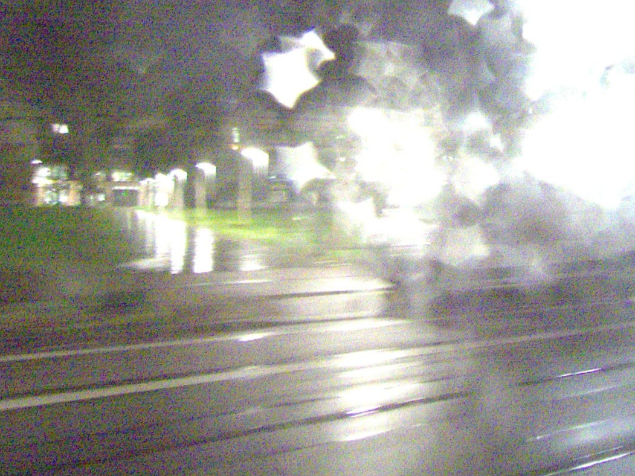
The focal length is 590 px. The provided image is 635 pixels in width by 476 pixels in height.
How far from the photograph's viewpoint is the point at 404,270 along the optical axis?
376 inches

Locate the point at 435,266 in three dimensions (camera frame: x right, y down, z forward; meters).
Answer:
(1.95, 0.45, 9.61)

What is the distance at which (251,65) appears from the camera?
22652 millimetres

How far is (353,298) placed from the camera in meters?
9.72

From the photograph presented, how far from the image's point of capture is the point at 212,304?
8855 millimetres

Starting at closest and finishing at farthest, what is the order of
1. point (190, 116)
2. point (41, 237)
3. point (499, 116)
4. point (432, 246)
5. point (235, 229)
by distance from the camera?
point (432, 246)
point (41, 237)
point (235, 229)
point (190, 116)
point (499, 116)

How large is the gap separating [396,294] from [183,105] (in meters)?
31.5

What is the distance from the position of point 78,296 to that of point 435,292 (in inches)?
209

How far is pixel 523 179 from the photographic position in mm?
9965

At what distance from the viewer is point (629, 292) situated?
10.0 meters

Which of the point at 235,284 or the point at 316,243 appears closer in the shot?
the point at 235,284

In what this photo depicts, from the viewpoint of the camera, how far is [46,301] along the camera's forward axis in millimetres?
8882

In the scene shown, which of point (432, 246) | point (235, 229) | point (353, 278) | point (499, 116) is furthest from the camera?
point (499, 116)

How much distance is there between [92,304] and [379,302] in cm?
397

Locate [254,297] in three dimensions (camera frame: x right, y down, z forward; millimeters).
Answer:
(-964, 894, 9750)

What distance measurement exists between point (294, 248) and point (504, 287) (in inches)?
327

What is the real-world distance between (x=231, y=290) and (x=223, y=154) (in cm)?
3053

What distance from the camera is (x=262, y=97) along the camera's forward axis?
22082mm

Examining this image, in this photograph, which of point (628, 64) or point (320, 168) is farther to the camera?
point (320, 168)

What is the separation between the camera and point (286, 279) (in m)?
11.2

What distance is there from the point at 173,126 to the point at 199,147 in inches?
85.8

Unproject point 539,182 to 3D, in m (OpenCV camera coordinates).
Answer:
(3.93, -0.94, 10.10)

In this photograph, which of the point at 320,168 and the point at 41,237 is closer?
the point at 41,237
